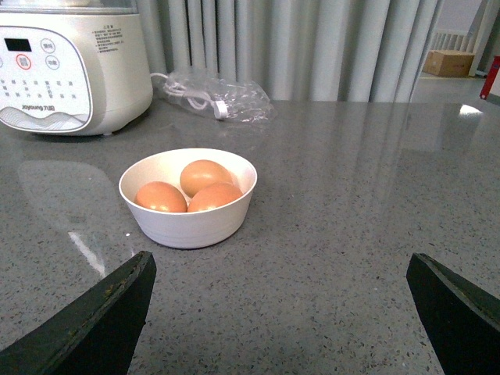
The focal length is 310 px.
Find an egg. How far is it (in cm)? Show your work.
Location: (158, 195)
Opposite edges: (137, 192), (185, 200)
Apparent span = √((185 − 137)² + (200 − 192)²) = 49 px
Physical span ≈ 4.1 cm
Distance = focal length × physical span ÷ apparent span = 310 × 4.1 ÷ 49 = 25.9 cm
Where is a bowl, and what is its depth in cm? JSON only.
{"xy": [204, 228], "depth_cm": 23.9}
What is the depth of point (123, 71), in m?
0.441
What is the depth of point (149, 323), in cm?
19.9
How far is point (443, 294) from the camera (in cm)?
8.3
